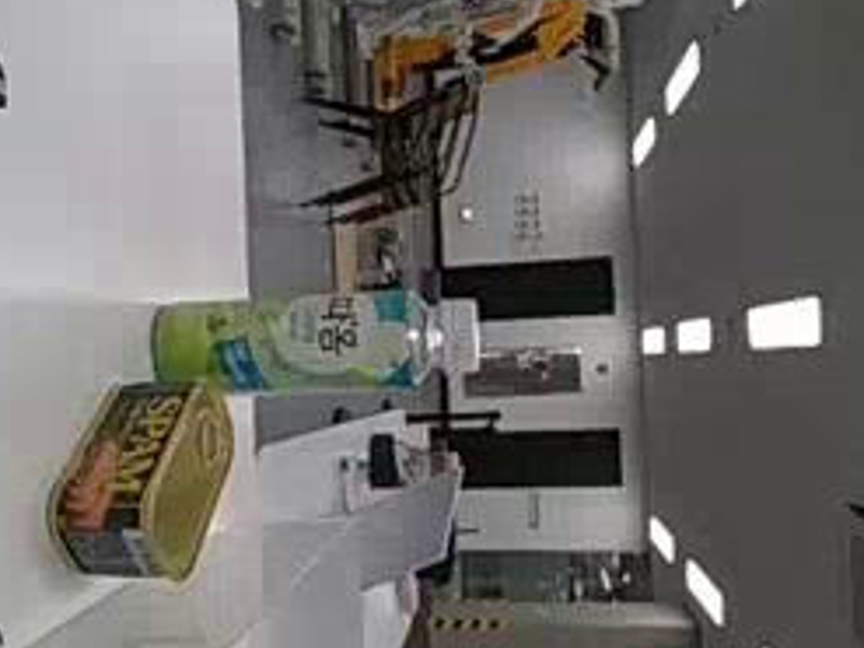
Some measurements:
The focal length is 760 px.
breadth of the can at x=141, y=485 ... 0.073 m
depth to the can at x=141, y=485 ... 0.323 m
